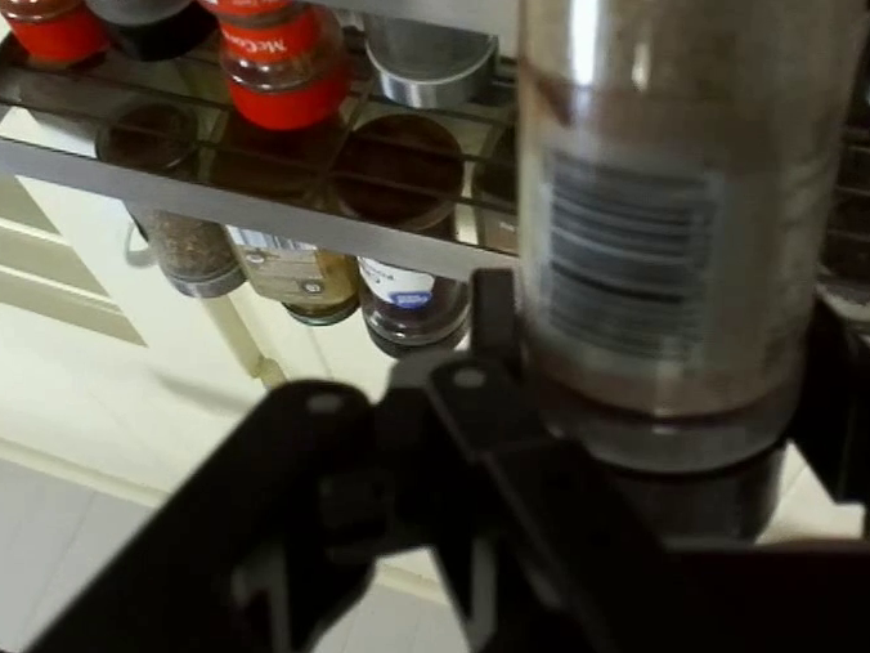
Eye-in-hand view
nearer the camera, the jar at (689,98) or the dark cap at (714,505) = jar
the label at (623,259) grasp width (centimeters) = 2
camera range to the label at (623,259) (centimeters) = 12
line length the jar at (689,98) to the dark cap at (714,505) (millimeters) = 61
